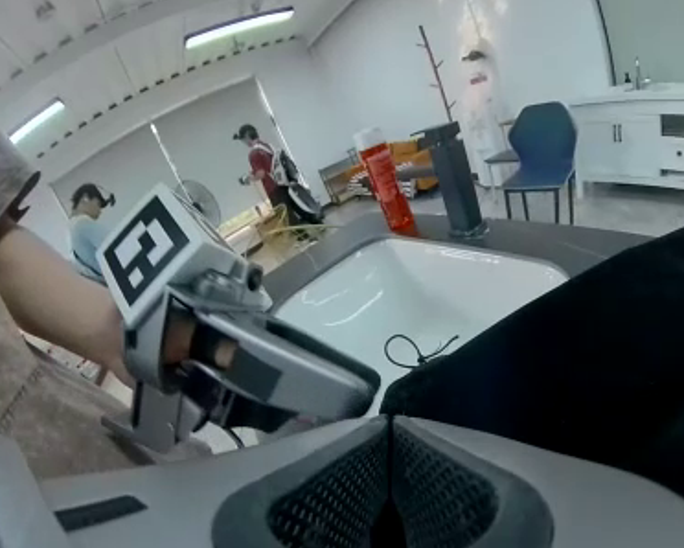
[request] How far does the blue chair lie from the point of view of this shot? Answer in metres.
[reply] 1.40
